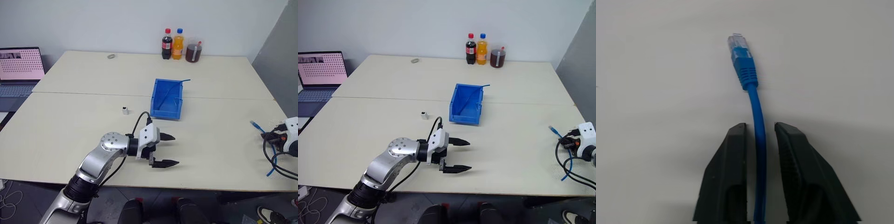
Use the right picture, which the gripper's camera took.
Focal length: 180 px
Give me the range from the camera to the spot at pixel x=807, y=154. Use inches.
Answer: 2.7
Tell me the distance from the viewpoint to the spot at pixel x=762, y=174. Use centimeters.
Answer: 8.7
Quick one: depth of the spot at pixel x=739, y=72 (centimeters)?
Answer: 10.8
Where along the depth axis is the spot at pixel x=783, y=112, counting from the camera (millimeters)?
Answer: 110
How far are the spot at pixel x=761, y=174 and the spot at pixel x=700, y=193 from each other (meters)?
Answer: 0.035
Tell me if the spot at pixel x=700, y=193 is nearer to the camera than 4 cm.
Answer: Nope.
